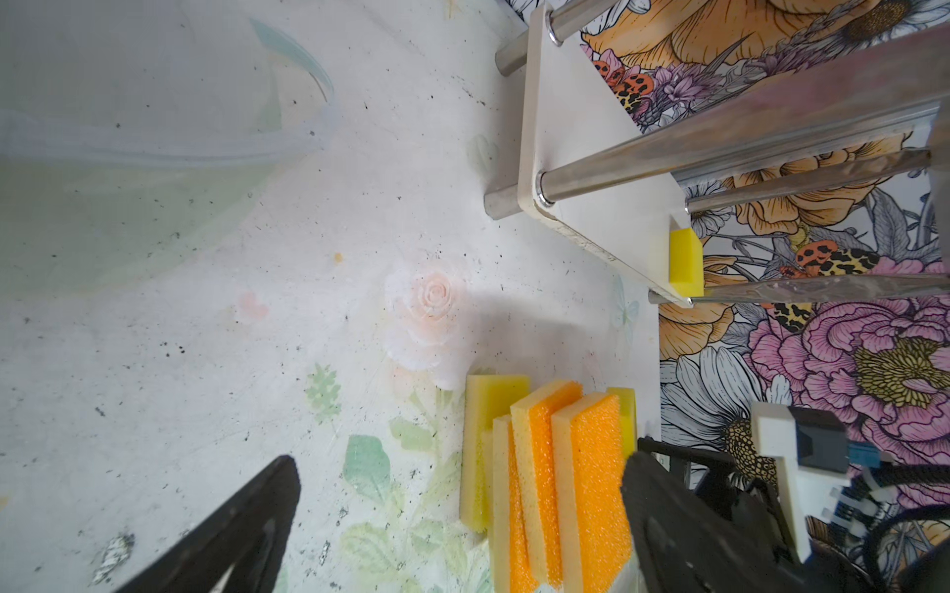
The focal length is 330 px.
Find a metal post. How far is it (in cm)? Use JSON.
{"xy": [506, 63], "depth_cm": 35.9}
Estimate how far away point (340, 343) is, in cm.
22.3
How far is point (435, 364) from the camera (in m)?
0.276
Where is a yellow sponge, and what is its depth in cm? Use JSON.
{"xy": [684, 241], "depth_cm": 52.6}
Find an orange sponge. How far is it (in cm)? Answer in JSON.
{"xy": [585, 425], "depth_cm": 22.2}
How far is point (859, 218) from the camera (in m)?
0.553
